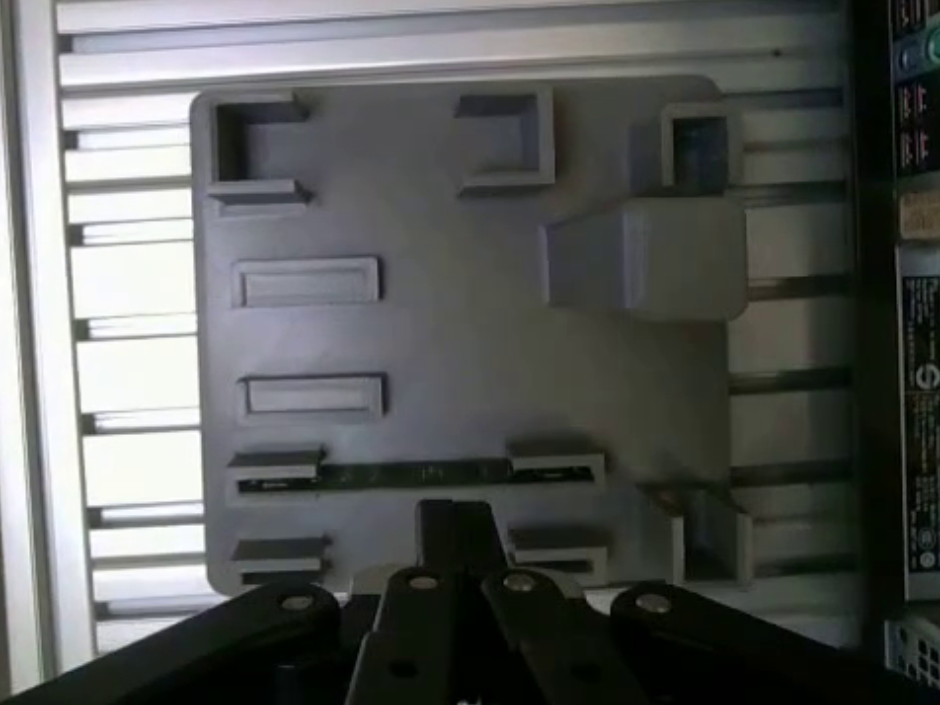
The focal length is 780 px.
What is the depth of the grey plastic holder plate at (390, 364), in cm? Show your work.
Real size ≈ 21.5 cm
Edges: (200, 343), (723, 327)
Size in the image = sqrt((723 - 200)^2 + (343 - 327)^2) = 523 px
Distance from the camera = focal length * real size / size in the image = 780 * 21.5 / 523 = 32.1 cm
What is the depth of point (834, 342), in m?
0.327
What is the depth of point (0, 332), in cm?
32.4
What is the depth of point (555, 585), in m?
0.109
